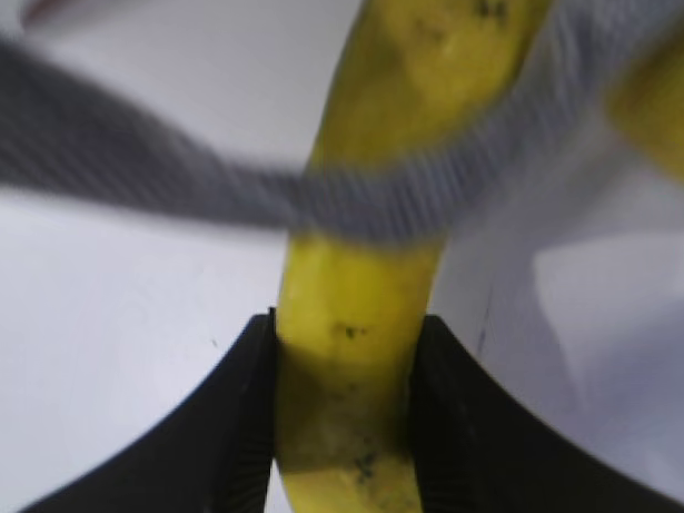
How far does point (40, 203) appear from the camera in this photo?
0.586ft

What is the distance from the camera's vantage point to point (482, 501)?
63 mm

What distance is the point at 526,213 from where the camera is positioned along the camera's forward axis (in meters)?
0.150

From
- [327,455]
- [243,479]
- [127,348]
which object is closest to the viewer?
[243,479]

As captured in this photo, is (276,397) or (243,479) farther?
(276,397)

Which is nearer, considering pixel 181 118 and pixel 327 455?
pixel 327 455

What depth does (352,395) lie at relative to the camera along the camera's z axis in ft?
0.316

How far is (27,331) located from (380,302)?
0.510 ft

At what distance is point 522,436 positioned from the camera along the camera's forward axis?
0.074m

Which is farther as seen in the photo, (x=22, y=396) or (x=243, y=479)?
(x=22, y=396)

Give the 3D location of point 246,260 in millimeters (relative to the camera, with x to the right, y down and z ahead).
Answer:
(-30, 1, 171)

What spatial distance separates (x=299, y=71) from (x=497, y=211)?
6.8cm

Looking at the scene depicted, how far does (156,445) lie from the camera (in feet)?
0.238

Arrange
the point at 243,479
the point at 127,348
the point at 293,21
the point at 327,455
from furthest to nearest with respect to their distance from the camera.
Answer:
the point at 127,348, the point at 293,21, the point at 327,455, the point at 243,479

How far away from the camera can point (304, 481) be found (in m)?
0.101

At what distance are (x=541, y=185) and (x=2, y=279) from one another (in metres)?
0.177

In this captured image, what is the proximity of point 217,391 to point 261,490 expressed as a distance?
0.068 feet

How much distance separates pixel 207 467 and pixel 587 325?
0.125 metres

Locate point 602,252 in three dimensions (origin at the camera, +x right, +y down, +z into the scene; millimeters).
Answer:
(72, -1, 150)

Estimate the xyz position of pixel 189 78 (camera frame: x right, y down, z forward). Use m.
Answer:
(-0.044, -0.052, 0.157)

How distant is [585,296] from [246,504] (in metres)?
0.114

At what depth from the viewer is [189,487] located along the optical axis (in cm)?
6.3

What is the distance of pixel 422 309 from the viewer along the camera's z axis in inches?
3.87
